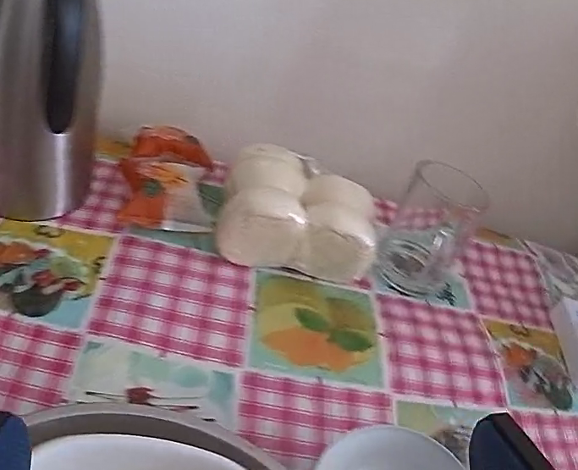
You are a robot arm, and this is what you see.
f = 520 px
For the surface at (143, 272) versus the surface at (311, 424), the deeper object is the surface at (143, 272).
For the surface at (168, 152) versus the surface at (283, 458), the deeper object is the surface at (168, 152).
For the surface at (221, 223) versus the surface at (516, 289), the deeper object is the surface at (516, 289).
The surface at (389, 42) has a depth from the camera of fifty-seven centimetres.
